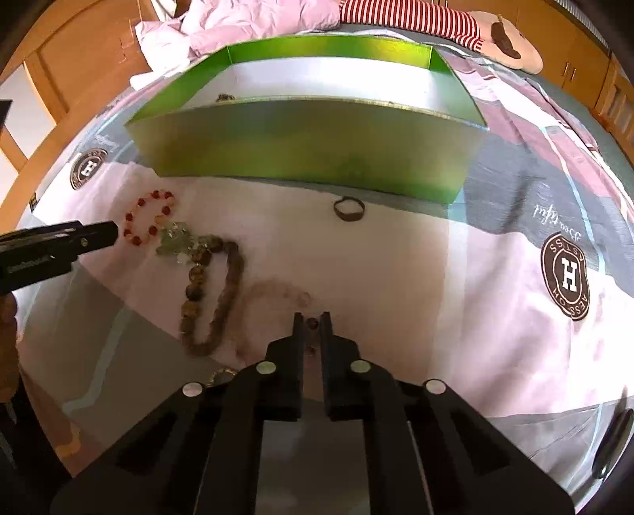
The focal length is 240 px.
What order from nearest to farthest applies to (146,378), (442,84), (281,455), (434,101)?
(281,455) → (146,378) → (442,84) → (434,101)

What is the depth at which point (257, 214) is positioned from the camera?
16.9cm

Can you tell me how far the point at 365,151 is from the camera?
5.49 inches

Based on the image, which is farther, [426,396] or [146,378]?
[146,378]

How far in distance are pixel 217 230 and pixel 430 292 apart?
14.9 centimetres

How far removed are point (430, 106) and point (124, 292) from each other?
35.7 centimetres

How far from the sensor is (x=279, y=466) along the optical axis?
9.3 centimetres

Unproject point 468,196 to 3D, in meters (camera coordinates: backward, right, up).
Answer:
(-0.163, 0.124, 0.049)

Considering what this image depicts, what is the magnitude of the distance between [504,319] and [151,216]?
284mm

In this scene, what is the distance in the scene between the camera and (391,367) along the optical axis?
4.57 inches

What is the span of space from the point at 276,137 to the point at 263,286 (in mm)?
95

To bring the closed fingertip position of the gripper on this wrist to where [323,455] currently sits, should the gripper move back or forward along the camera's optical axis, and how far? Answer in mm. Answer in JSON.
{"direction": "back", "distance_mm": 33}

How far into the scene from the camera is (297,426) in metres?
0.105

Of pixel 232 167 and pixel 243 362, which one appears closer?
pixel 243 362

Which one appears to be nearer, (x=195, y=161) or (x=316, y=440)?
(x=316, y=440)

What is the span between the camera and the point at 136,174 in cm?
21.3

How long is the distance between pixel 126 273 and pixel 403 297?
0.673 feet

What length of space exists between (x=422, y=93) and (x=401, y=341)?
0.300 meters

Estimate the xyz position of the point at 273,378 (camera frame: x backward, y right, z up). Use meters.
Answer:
(-0.074, -0.013, -0.040)

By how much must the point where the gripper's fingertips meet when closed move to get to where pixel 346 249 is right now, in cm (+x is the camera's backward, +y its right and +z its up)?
(-2.2, 1.9, 4.2)

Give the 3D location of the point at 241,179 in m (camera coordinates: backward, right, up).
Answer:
(-0.188, -0.059, 0.064)

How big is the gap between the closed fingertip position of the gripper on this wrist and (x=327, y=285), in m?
0.025

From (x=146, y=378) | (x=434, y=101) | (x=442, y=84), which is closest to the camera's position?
(x=146, y=378)

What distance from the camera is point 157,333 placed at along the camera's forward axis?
0.437 ft

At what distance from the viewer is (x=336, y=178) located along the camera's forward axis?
168 mm

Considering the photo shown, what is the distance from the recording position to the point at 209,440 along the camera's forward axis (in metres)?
0.054

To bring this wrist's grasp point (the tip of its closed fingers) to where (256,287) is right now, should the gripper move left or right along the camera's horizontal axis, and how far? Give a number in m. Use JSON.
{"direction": "left", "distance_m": 0.035}
